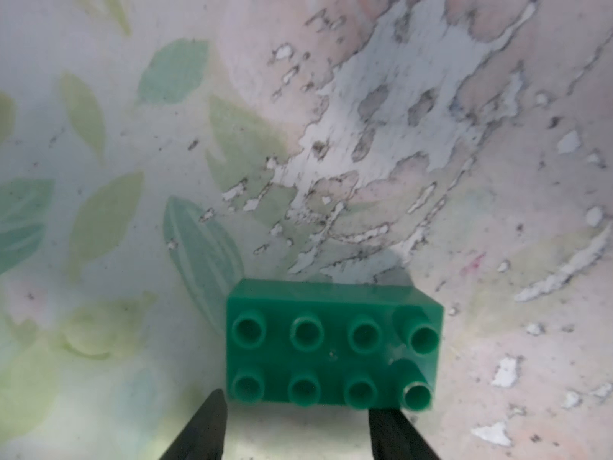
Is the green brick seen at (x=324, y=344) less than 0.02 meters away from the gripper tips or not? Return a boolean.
False
